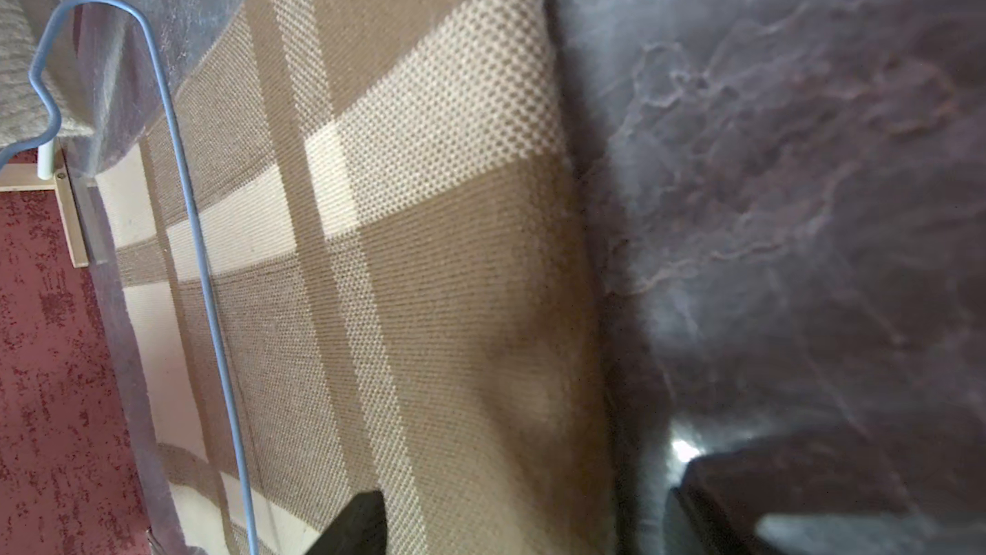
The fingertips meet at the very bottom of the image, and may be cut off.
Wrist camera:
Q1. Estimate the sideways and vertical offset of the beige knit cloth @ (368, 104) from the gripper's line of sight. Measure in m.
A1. left by 0.042 metres, up by 0.066 metres

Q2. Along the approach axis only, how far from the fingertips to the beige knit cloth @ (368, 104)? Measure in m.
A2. 0.068 metres

